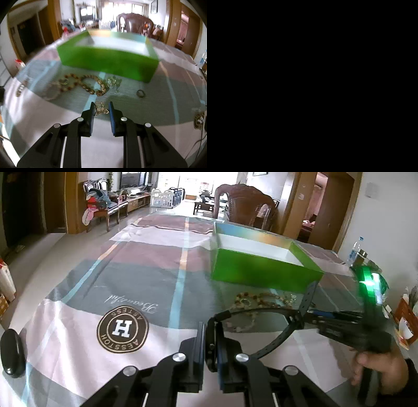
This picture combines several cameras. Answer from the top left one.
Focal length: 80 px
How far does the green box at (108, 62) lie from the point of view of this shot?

178 mm

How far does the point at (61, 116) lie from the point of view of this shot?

134 mm

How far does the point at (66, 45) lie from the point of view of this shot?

231 mm

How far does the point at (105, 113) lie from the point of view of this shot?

129 mm

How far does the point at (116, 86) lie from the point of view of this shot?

179 mm

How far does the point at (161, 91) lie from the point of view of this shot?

163 mm

